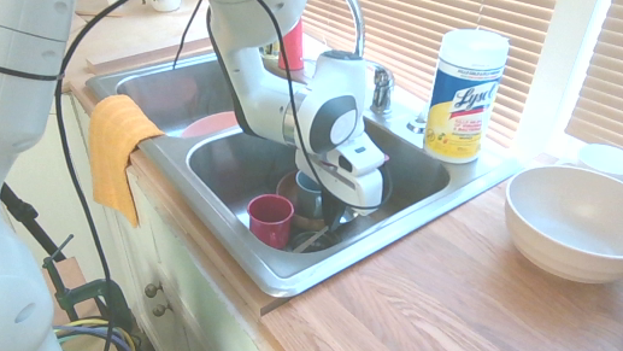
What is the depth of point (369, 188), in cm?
76.2
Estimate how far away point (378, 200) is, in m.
0.788
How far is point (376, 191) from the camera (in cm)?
77.4
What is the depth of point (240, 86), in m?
0.669
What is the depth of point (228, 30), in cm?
52.5
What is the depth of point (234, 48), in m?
0.572
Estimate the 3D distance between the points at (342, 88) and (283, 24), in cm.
20.7
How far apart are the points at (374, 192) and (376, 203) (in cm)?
2.4
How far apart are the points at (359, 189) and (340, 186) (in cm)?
5.9
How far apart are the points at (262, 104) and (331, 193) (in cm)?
24.5
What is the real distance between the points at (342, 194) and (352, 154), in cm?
9.2
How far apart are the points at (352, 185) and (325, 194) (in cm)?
9.7
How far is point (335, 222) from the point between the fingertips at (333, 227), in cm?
2.3
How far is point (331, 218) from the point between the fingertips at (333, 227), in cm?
3.5
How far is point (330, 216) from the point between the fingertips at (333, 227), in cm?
3.7
